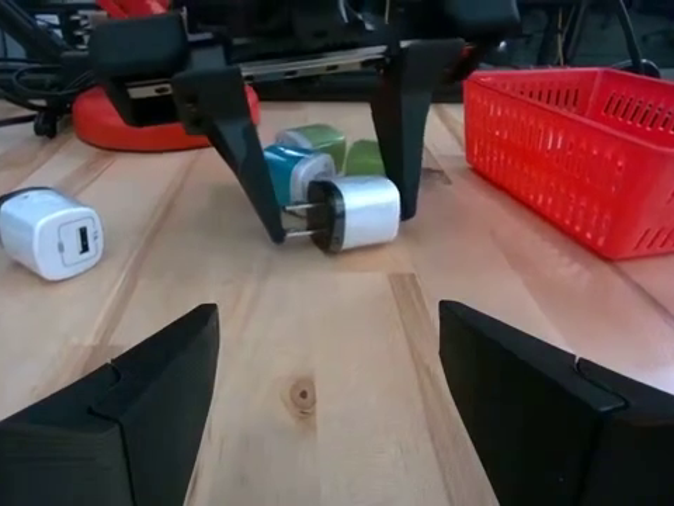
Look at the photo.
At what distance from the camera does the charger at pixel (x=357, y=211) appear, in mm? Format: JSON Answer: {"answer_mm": 198}
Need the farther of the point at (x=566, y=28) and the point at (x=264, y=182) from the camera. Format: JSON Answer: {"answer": "point at (x=566, y=28)"}
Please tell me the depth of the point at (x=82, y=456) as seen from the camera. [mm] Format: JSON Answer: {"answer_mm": 48}
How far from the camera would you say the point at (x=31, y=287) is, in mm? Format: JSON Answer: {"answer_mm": 175}
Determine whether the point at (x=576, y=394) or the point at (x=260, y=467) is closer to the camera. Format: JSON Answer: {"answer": "point at (x=576, y=394)"}
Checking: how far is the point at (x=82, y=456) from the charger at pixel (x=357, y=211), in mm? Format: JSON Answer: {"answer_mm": 160}
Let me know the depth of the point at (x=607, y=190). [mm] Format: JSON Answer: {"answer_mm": 204}
